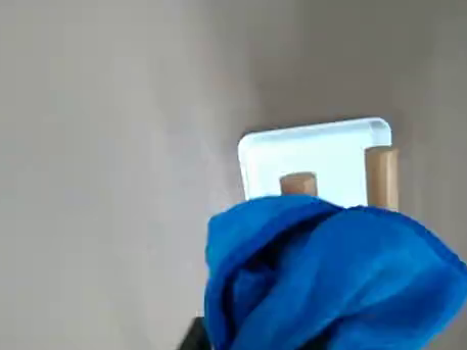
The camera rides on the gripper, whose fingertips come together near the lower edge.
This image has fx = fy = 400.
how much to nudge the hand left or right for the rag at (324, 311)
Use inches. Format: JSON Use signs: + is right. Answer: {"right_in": 0.9}
